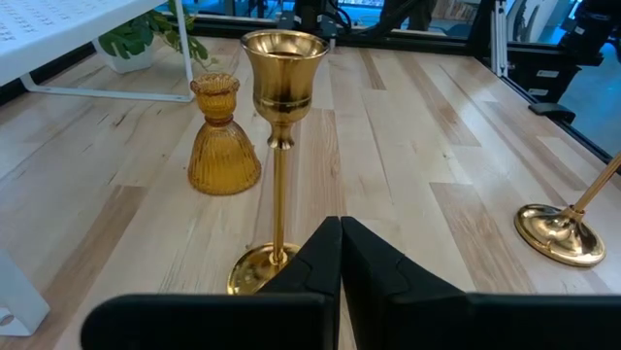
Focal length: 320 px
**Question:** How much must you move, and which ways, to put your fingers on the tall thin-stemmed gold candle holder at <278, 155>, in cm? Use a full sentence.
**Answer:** For the jaws to reach the tall thin-stemmed gold candle holder at <278, 155>, they need to travel 2.7 centimeters to the left, 1.3 centimeters up and 5.4 centimeters forward.

